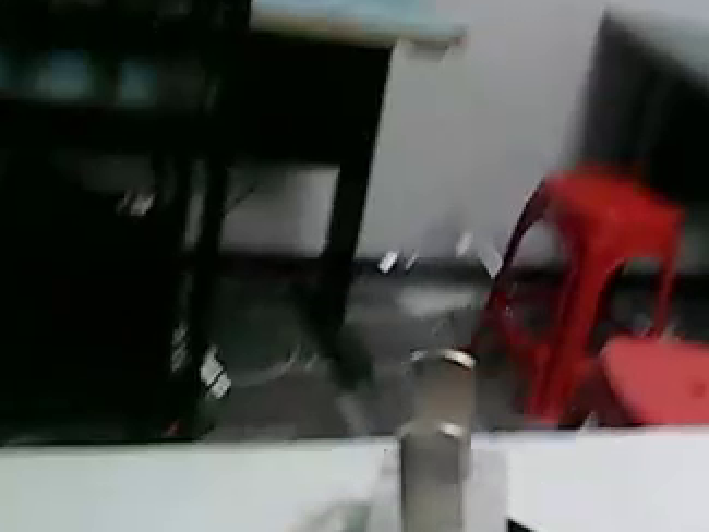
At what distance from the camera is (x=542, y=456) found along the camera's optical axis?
472mm

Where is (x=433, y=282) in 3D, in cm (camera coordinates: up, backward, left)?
(-3.2, -195.7, -15.5)

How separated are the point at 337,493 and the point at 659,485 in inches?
6.51

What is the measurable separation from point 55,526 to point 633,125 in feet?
5.399

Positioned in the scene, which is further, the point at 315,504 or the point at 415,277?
the point at 415,277

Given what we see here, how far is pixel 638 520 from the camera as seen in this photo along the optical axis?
445 millimetres

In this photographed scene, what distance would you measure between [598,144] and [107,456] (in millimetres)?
1575

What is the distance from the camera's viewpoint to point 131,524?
38.7 centimetres

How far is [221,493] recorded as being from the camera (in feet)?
1.343

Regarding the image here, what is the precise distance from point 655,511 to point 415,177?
1.383m

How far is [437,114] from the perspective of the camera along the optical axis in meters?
1.755

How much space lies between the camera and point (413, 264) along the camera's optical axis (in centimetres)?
190.3

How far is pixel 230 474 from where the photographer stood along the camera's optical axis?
16.53 inches

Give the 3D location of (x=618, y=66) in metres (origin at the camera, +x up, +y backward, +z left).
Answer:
(0.362, -1.787, -0.478)

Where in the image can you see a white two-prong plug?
(424,528)

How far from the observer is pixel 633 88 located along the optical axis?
5.953 feet

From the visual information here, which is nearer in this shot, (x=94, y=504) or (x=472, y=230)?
(x=94, y=504)
